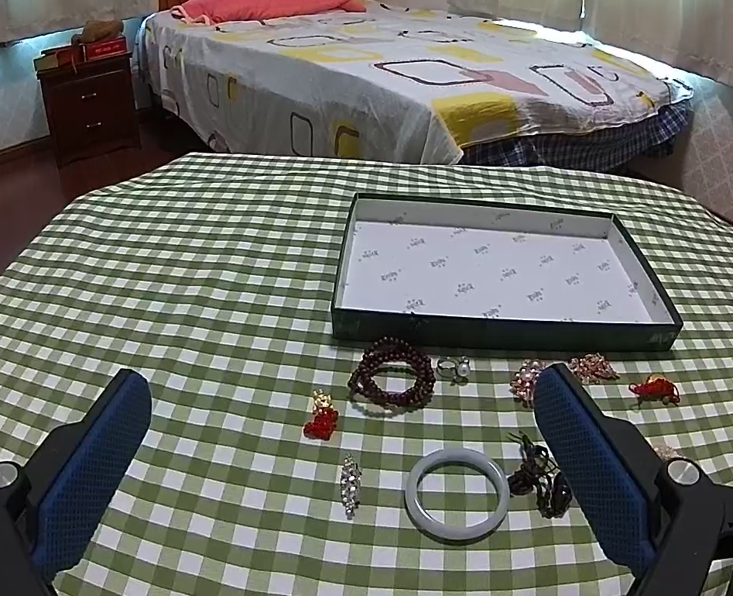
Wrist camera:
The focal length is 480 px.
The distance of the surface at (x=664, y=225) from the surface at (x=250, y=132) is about 1094 mm.
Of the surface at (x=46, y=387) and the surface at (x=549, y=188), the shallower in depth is the surface at (x=46, y=387).
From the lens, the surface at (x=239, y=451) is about 315 mm away.
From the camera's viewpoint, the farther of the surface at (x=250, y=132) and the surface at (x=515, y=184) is the surface at (x=250, y=132).
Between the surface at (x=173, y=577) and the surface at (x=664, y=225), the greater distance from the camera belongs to the surface at (x=664, y=225).
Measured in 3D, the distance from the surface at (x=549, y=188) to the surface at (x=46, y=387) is 712 mm.
